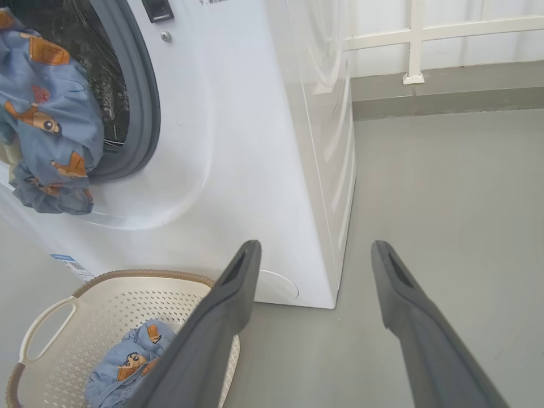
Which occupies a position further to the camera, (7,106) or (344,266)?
(344,266)

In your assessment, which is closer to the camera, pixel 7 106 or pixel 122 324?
pixel 7 106

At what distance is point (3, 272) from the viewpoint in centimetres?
81.9

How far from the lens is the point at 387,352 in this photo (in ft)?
1.308

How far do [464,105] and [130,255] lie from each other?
3.127 ft

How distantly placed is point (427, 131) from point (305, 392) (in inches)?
29.15

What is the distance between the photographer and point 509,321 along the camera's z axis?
0.372 meters

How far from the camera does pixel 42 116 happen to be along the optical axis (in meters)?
0.290

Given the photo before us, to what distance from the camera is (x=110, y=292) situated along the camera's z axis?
1.686 ft

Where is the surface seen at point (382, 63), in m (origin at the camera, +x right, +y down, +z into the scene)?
(0.387, -0.497, 0.930)

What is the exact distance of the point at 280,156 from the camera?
27.0cm

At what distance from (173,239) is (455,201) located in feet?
1.846

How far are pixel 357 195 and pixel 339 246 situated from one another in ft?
0.720

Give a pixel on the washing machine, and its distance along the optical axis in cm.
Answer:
(261, 142), 26.4 cm

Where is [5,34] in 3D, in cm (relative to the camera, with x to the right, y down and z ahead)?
(-25.5, -16.3, 27.8)

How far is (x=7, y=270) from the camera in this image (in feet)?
2.695

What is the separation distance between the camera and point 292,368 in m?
0.428

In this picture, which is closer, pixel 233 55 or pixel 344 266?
pixel 233 55
